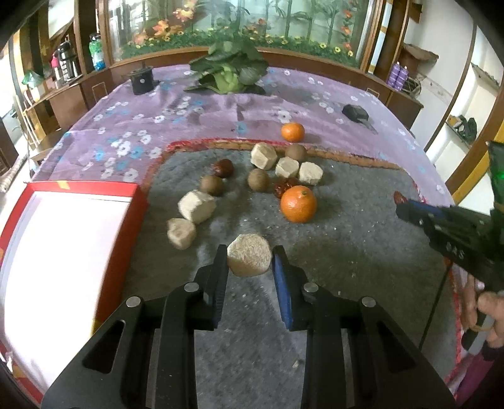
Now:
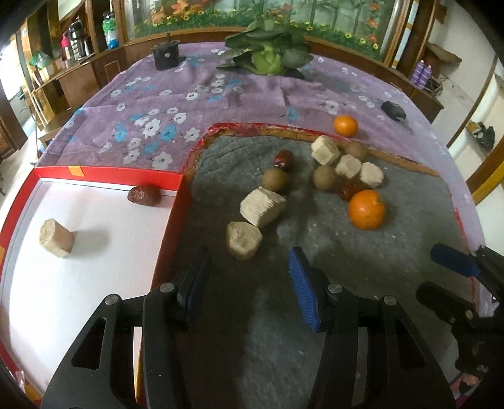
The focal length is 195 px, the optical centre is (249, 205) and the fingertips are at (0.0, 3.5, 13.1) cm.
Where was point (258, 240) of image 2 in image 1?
[190, 232]
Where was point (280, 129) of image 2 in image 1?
[226, 142]
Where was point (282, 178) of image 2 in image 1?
[216, 182]
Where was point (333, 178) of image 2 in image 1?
[263, 179]
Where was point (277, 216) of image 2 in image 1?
[211, 214]
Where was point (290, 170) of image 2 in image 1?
[228, 176]
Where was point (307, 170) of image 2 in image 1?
[243, 174]
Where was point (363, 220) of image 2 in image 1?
[291, 213]
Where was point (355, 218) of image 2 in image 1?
[284, 212]
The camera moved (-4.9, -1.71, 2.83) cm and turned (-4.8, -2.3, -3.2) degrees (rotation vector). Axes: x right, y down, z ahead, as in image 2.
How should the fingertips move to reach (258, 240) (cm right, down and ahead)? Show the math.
Same point in image 1: (190, 232)
Lens distortion: small
Without the rotation = (190, 232) rotated by (4.8, 2.3, 3.2) degrees = (198, 212)
Parallax in x = 198 - 258 = -60 px
Pixels from centre = 198 - 249 = -51 px
Depth = (focal length * move right - pixels from centre * move ahead) / parallax = (195 * (-4.9) - (-51) * 2.83) / (-60) = (-955.5 - (-144.33)) / (-60) = -811.17 / (-60) = 13.5 cm
Right of the camera = (x - centre x) * depth / focal length = (258 - 249) * 13.5 / 195 = 0.6 cm
Down from the camera = (y - centre y) * depth / focal length = (240 - 205) * 13.5 / 195 = 2.4 cm
From the fingertips = (right, down, depth) - fingertips = (0.6, 2.4, 13.5) - (0.0, 3.5, 13.1) = (0.6, -1.1, 0.4) cm
Between the fingers? maybe
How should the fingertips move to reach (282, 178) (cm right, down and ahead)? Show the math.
Same point in image 1: (216, 182)
Lens distortion: small
Without the rotation = (216, 182) rotated by (4.8, 2.3, 3.2) degrees = (225, 164)
Parallax in x = 225 - 282 = -57 px
Pixels from centre = 225 - 249 = -24 px
Depth = (focal length * move right - pixels from centre * move ahead) / parallax = (195 * (-4.9) - (-24) * 2.83) / (-57) = (-955.5 - (-67.92)) / (-57) = -887.58 / (-57) = 15.6 cm
Right of the camera = (x - centre x) * depth / focal length = (282 - 249) * 15.6 / 195 = 2.6 cm
Down from the camera = (y - centre y) * depth / focal length = (178 - 205) * 15.6 / 195 = -2.2 cm
From the fingertips = (right, down, depth) - fingertips = (2.6, -2.2, 15.6) - (0.0, 3.5, 13.1) = (2.6, -5.7, 2.5) cm
Between the fingers? no
